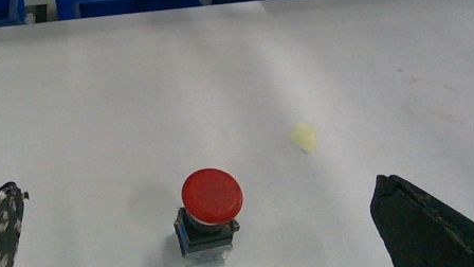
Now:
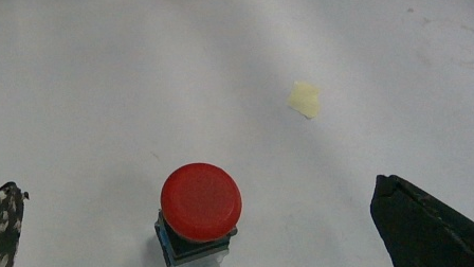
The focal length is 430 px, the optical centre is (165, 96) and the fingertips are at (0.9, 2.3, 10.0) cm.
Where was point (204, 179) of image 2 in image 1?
[215, 179]
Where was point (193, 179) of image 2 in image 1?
[206, 178]
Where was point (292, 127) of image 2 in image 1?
[291, 158]
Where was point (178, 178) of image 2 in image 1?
[195, 177]
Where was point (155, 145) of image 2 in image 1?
[175, 164]
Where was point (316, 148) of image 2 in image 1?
[312, 176]
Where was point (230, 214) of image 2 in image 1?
[234, 205]
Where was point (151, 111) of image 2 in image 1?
[174, 137]
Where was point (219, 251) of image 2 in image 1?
[224, 245]
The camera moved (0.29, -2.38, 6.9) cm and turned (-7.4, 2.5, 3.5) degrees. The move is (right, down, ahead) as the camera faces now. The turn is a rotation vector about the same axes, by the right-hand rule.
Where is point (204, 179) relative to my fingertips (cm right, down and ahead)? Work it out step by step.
Same point in image 1: (215, 179)
Lens distortion: small
With the camera's turn undone = (215, 179) rotated by (7.4, -2.5, -3.5) degrees = (199, 120)
Disparity in y = 120 - 179 = -59 px
Pixels from centre = 120 - 96 = 24 px
Depth = (focal length * move down - pixels from centre * move ahead) / disparity = (430 * (-2.38) - 24 * 6.9) / (-59) = (-1023.4 - 165.6) / (-59) = -1189 / (-59) = 20.2 cm
Right of the camera = (x - centre x) * depth / focal length = (204 - 165) * 20.2 / 430 = 1.8 cm
Down from the camera = (y - centre y) * depth / focal length = (179 - 96) * 20.2 / 430 = 3.9 cm
Offset = (right, down, depth) - fingertips = (1.8, 3.9, 20.2) - (0.9, 2.3, 10.0) = (0.9, 1.6, 10.2) cm
Would closing now pinch that exact spot? no
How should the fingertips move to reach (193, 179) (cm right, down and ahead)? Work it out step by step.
Same point in image 1: (206, 178)
Lens distortion: small
With the camera's turn undone = (206, 178) rotated by (7.4, -2.5, -3.5) degrees = (190, 119)
Disparity in y = 119 - 179 = -60 px
Pixels from centre = 119 - 96 = 23 px
Depth = (focal length * move down - pixels from centre * move ahead) / disparity = (430 * (-2.38) - 23 * 6.9) / (-60) = (-1023.4 - 158.7) / (-60) = -1182.1 / (-60) = 19.7 cm
Right of the camera = (x - centre x) * depth / focal length = (193 - 165) * 19.7 / 430 = 1.3 cm
Down from the camera = (y - centre y) * depth / focal length = (179 - 96) * 19.7 / 430 = 3.8 cm
Offset = (right, down, depth) - fingertips = (1.3, 3.8, 19.7) - (0.9, 2.3, 10.0) = (0.4, 1.5, 9.7) cm
Would closing now pinch that exact spot? no
